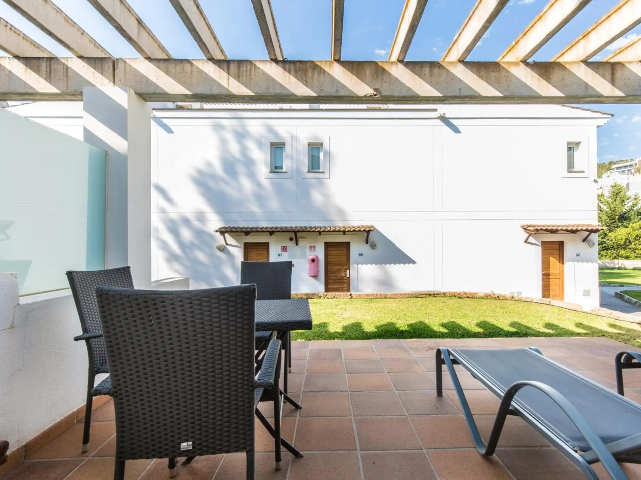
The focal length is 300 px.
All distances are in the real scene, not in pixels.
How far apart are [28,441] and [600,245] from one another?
34.6m

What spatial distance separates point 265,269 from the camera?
3551mm

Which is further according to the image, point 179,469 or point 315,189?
point 315,189

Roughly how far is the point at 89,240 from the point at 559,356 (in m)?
5.32

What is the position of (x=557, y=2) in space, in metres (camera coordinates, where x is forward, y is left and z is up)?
(2.53, -2.03, 2.05)

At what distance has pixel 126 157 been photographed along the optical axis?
3061 millimetres

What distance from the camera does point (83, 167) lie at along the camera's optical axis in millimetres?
2819

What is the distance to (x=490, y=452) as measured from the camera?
6.07 feet

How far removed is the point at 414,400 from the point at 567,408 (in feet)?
4.48

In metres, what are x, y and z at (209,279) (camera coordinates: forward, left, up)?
(10.53, 3.87, -1.39)

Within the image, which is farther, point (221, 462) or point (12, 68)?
point (12, 68)

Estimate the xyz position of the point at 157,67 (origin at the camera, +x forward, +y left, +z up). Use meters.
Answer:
(3.14, 1.69, 1.78)

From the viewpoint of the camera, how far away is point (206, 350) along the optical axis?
1302 mm

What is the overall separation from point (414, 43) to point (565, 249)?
10923 millimetres

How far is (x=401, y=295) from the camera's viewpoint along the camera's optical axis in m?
8.78

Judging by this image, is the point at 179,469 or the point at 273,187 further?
the point at 273,187

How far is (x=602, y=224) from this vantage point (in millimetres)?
28448

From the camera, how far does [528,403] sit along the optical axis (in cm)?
173

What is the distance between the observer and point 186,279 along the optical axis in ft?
14.2

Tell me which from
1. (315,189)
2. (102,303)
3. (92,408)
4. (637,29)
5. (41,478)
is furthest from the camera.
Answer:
(315,189)

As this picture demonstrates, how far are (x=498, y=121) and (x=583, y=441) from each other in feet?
36.9

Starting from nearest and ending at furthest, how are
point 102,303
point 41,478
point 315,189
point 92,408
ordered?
point 102,303 → point 41,478 → point 92,408 → point 315,189

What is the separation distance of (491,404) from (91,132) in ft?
14.8
